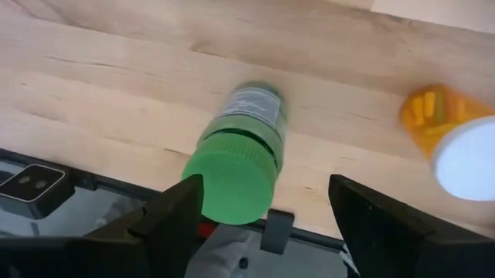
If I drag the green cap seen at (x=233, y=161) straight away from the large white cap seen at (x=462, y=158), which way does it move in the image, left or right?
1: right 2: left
2

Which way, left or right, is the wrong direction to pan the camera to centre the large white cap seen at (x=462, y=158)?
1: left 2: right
1

